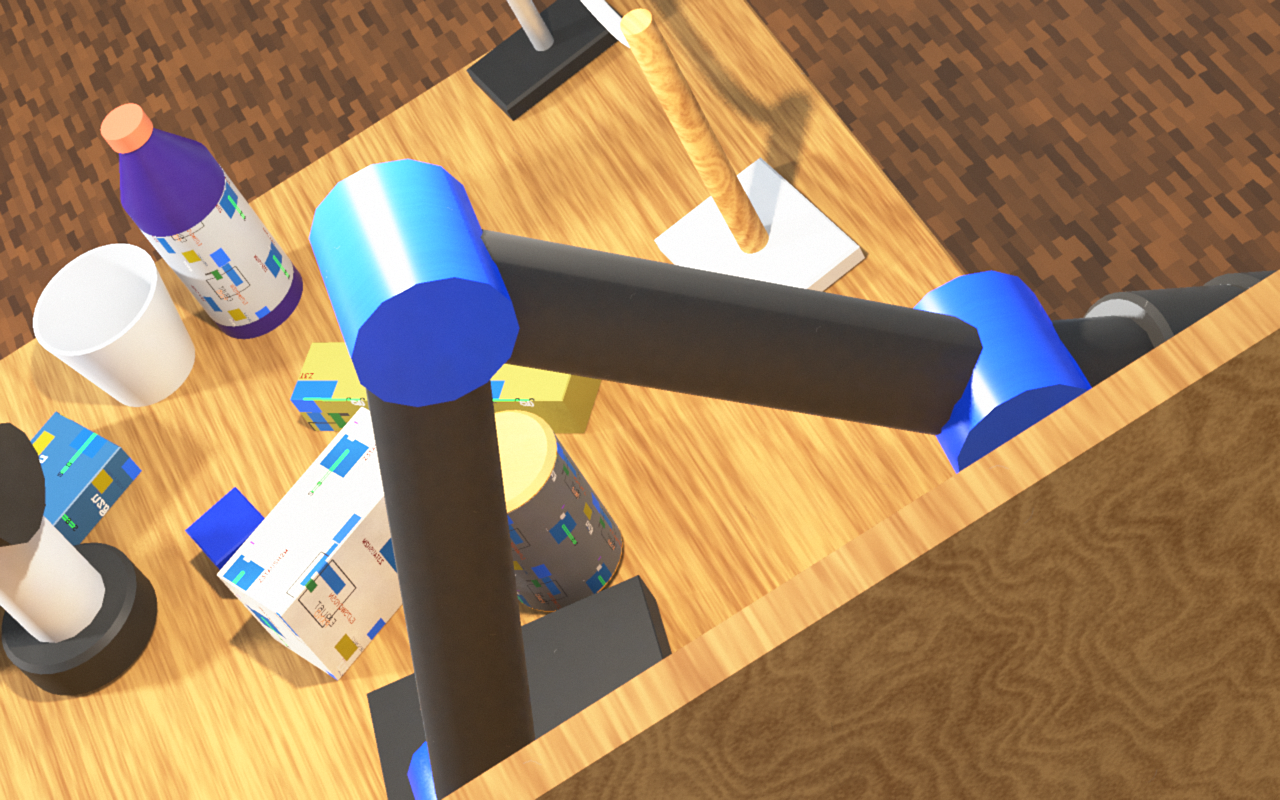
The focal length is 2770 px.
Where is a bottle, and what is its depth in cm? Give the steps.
Location: (202, 226)
Endpoints: (155, 248), (236, 188)
Size in pixels = √((236 - 155)² + (248 - 188)²) = 101 px
Real size ≈ 6.5 cm
Distance from the camera = focal length · real size / size in pixels = 2770 · 6.5 / 101 = 178.3 cm
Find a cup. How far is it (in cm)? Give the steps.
Location: (103, 311)
Endpoints: (75, 259), (147, 404)
Size in pixels = √((147 - 75)² + (404 - 259)²) = 162 px
Real size ≈ 10.9 cm
Distance from the camera = focal length · real size / size in pixels = 2770 · 10.9 / 162 = 186.4 cm
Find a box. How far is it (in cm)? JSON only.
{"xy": [324, 557], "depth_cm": 162.5}
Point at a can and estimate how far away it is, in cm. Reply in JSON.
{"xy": [552, 517], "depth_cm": 157.3}
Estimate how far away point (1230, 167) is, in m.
2.557
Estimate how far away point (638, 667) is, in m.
1.555
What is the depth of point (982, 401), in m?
1.147
